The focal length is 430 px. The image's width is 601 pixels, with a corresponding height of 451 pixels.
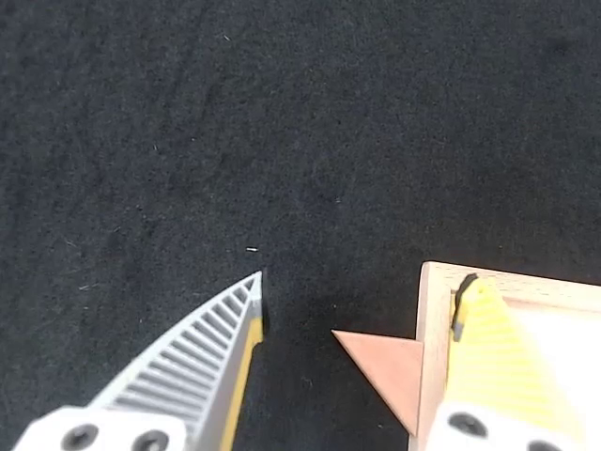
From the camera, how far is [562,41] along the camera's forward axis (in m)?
0.205

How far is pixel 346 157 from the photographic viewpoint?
180mm

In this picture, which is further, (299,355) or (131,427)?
(299,355)

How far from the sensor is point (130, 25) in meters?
0.179

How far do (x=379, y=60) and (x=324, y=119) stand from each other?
39 millimetres

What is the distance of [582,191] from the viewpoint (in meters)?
0.191

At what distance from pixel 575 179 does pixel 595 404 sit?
0.308 ft

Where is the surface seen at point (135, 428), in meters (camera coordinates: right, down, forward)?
(-0.026, 0.035, 0.072)

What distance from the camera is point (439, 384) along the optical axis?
0.150 meters

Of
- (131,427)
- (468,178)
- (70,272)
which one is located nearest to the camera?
(131,427)

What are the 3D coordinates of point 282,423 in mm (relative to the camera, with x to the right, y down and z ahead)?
(-3, 75, 158)

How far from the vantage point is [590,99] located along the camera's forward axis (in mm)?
201

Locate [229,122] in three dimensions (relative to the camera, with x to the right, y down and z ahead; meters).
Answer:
(-0.025, -0.040, 0.177)

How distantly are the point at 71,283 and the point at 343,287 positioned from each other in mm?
102

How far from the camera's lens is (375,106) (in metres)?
0.187

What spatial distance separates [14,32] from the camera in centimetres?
17.2

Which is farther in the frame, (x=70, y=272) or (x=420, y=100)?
(x=420, y=100)

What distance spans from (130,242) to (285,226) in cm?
5.9

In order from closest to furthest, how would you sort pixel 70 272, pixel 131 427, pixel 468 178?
pixel 131 427, pixel 70 272, pixel 468 178

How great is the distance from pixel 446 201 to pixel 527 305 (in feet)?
0.166

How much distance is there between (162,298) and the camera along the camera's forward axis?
0.161 metres

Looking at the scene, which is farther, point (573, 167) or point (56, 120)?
point (573, 167)

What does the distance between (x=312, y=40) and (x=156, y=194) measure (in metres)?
0.095
